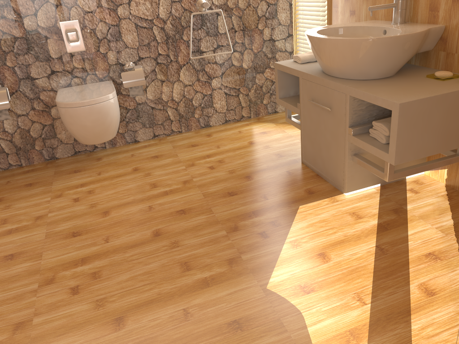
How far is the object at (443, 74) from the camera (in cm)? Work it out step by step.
Edges: (434, 74), (453, 74)
True span ≈ 8.5 cm
Span in pixels = 453 - 434 = 19 px
Focal length ≈ 400 px
Depth = focal length * true span / span in pixels = 400 * 8.5 / 19 = 178.9 cm
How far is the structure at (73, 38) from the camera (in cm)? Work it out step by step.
Edges: (68, 20), (76, 52)
True span ≈ 21.5 cm
Span in pixels = sqrt((76 - 68)^2 + (52 - 20)^2) = 33 px
Depth = focal length * true span / span in pixels = 400 * 21.5 / 33 = 260.6 cm
